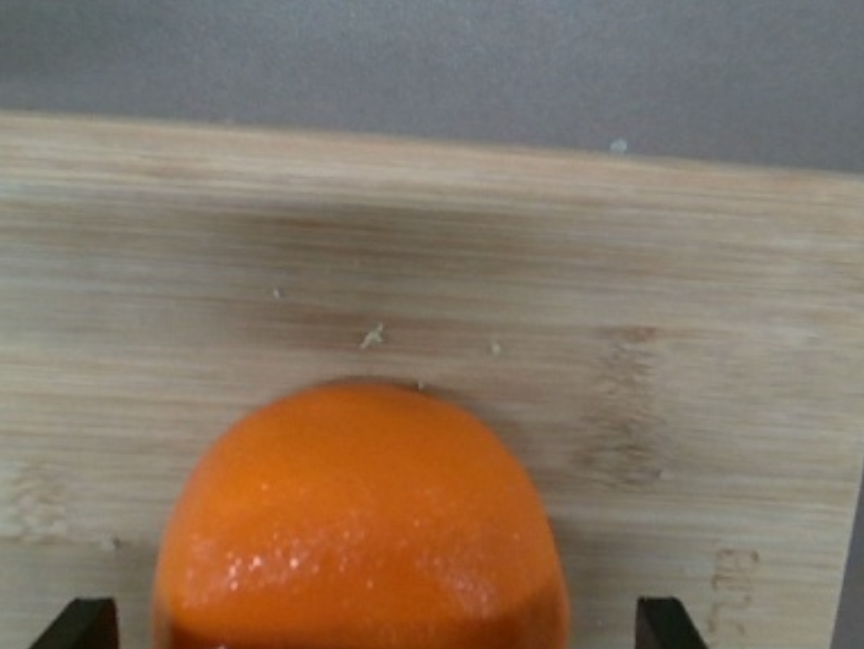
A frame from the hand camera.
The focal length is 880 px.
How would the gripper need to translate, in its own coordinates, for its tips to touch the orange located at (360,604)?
That's 0.1 centimetres left, 1.6 centimetres up and 2.8 centimetres back.
